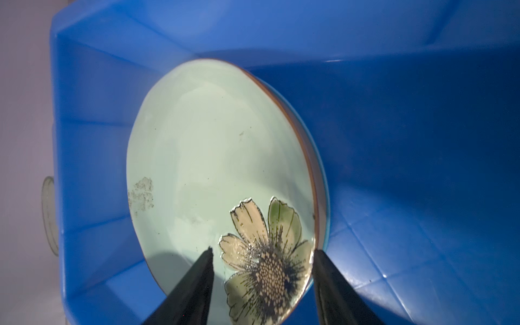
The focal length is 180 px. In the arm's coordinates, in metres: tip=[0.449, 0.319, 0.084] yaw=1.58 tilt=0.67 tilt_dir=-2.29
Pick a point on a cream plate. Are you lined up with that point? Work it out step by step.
Cream plate: at (221, 155)
Spot straight below the gripper: (285, 235)
Error right in the image ≈ -0.055 m
Error up in the image ≈ 0.051 m
Image right, in the arm's axes = (cos(yaw), sin(yaw)) = (cos(1.58), sin(1.58)) = (-0.009, 1.000)
Image up, in the arm's axes = (-sin(yaw), cos(yaw)) = (-1.000, -0.009)
Move = error right * image right + error up * image up = -0.055 * (-0.009, 1.000) + 0.051 * (-1.000, -0.009) = (-0.051, -0.055) m
New position = tip + move = (0.449, 0.319) + (-0.051, -0.055) = (0.398, 0.264) m
Distance to move = sqrt((-0.051)^2 + (-0.055)^2) = 0.075 m
Lined up (within 0.02 m)? 0.075 >= 0.02, so no
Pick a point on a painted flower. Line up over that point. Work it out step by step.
Painted flower: at (269, 257)
Spot straight below the gripper: (285, 235)
Error right in the image ≈ -0.013 m
Error up in the image ≈ -0.019 m
Image right, in the arm's axes = (cos(yaw), sin(yaw)) = (cos(1.58), sin(1.58)) = (-0.009, 1.000)
Image up, in the arm's axes = (-sin(yaw), cos(yaw)) = (-1.000, -0.009)
Move = error right * image right + error up * image up = -0.013 * (-0.009, 1.000) + (-0.019) * (-1.000, -0.009) = (0.019, -0.013) m
New position = tip + move = (0.449, 0.319) + (0.019, -0.013) = (0.468, 0.306) m
Distance to move = sqrt(0.019^2 + (-0.013)^2) = 0.023 m
Lined up before moving (within 0.02 m)? 0.023 >= 0.02, so no
